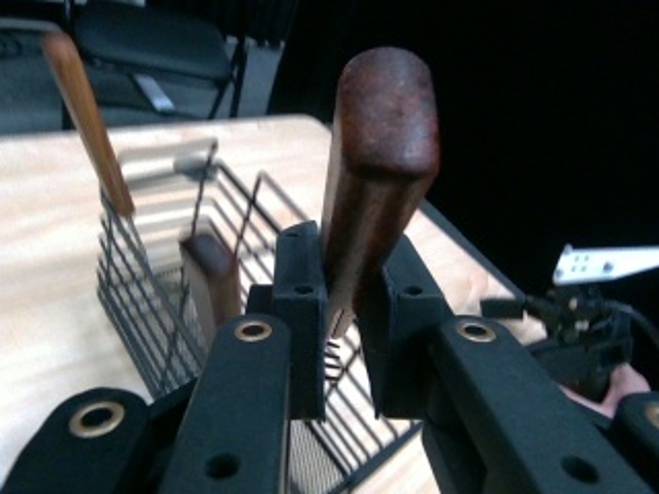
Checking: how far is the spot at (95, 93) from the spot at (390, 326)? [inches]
About 72.6 inches
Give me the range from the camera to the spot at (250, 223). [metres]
About 0.459 metres
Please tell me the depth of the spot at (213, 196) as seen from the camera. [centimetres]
About 46.8 centimetres
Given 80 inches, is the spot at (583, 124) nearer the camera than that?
Yes
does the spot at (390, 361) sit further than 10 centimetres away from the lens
No
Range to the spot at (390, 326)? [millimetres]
About 79 millimetres
